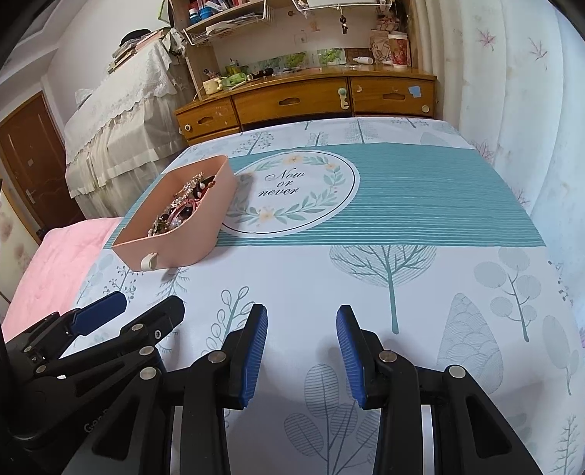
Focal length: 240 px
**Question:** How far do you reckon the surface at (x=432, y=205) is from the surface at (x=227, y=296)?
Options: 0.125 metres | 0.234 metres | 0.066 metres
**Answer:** 0.234 metres

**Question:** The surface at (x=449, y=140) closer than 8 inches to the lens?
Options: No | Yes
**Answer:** No

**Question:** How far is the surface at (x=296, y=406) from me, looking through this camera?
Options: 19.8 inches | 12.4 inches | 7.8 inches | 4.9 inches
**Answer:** 4.9 inches

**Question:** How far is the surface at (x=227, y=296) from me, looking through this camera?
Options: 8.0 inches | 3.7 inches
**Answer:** 8.0 inches

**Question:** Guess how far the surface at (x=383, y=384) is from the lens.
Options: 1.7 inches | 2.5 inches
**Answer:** 2.5 inches

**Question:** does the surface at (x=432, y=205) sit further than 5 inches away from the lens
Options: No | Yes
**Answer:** Yes

